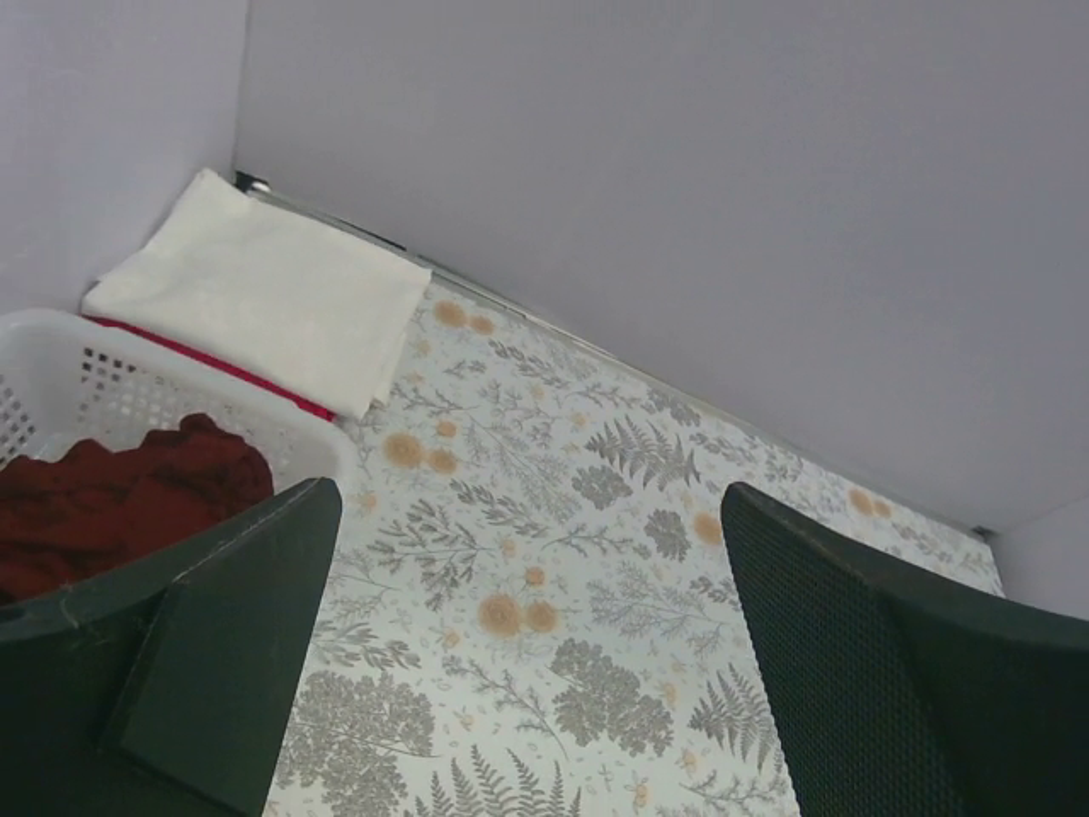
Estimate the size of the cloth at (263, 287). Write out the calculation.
Actual size ≈ 25.1 cm
Endpoints: (148, 242), (402, 342)
Size in the image = √((402 - 148)² + (342 - 242)²) = 273 px
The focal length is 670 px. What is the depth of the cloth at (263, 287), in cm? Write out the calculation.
Distance from the camera = focal length · actual size / size in the image = 670 · 25.1 / 273 = 61.6 cm
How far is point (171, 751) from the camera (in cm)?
8.3
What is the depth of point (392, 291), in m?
0.70
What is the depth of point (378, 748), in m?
0.49
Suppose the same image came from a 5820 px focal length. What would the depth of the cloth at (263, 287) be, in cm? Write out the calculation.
Distance from the camera = focal length · actual size / size in the image = 5820 · 25.1 / 273 = 535.1 cm
